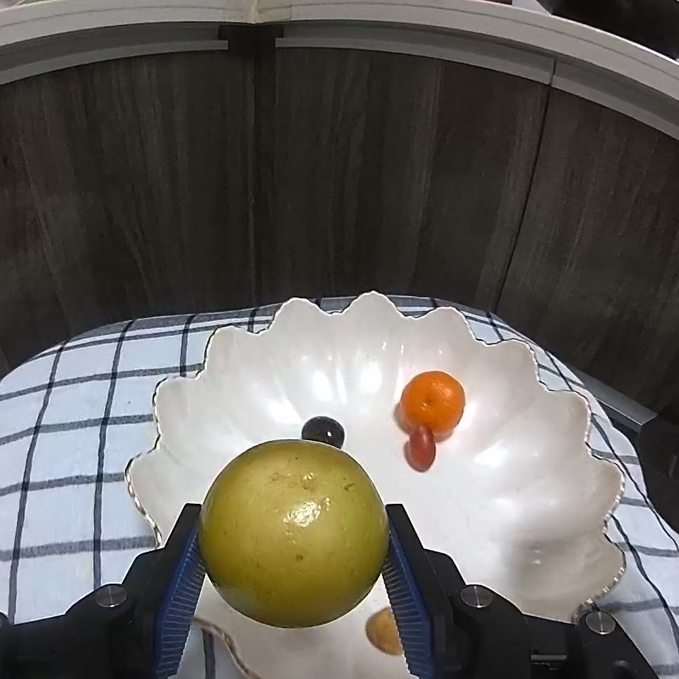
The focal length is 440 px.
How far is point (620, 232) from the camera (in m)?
0.328
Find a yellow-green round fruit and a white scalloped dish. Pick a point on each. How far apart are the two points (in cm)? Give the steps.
Yellow-green round fruit: at (291, 521), depth ≈ 8.7 cm
White scalloped dish: at (515, 498), depth ≈ 26.2 cm
Gap in the image plane ≈ 15.7 cm
Depth gap = 26.2 − 8.7 = 17.5 cm
Straight-line distance = √(gap in the image plane² + depth gap²) = √(15.7² + 17.5²) = 23.5 cm
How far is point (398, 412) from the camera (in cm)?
32.1
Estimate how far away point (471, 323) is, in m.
0.413
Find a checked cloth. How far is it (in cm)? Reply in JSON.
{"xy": [28, 521], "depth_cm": 24.9}
